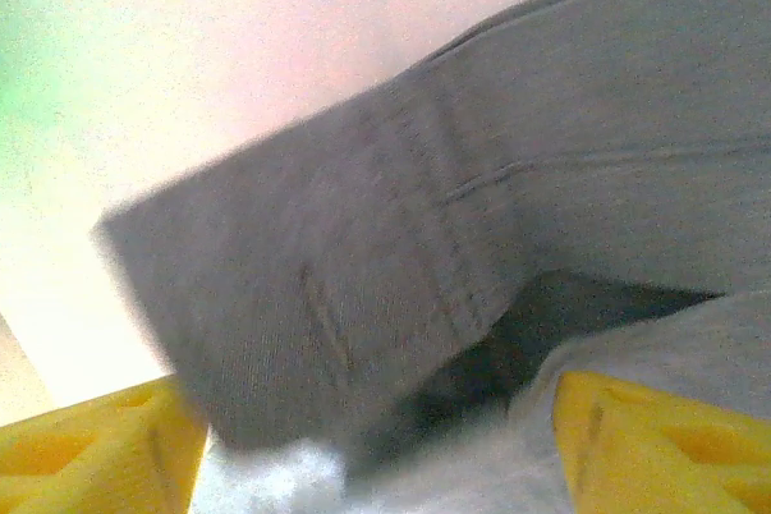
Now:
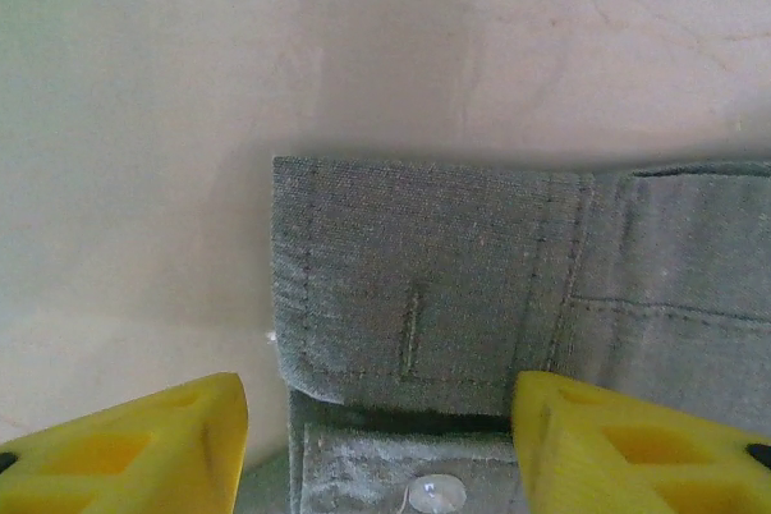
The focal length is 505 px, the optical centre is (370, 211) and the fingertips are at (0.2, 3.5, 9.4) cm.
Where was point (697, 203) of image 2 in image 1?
[492, 62]
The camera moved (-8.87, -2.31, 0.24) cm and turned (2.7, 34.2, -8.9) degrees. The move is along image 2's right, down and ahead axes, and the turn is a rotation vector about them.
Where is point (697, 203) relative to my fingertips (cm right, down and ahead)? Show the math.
In image 1: (492, 62)
Lens distortion: small
Without the rotation = (492, 62) rotated by (-2.7, -34.2, 8.9) degrees = (203, 81)
Shift in x = 203 − 697 = -494 px
Pixels from centre = 203 − 370 = -167 px
Depth = (focal length × move right − pixels from centre × move ahead) / shift = (505 × (-8.87) − (-167) × 0.24) / (-494) = (-4479.35 − (-40.08)) / (-494) = -4439.27 / (-494) = 9.0 cm
Right of the camera = (x − centre x) × depth / focal length = (697 − 370) × 9.0 / 505 = 5.8 cm
Down from the camera = (y − centre y) × depth / focal length = (203 − 211) × 9.0 / 505 = -0.1 cm
Offset = (right, down, depth) − fingertips = (5.8, -0.1, 9.0) − (0.2, 3.5, 9.4) = (5.6, -3.6, -0.4) cm
Between the fingers? no
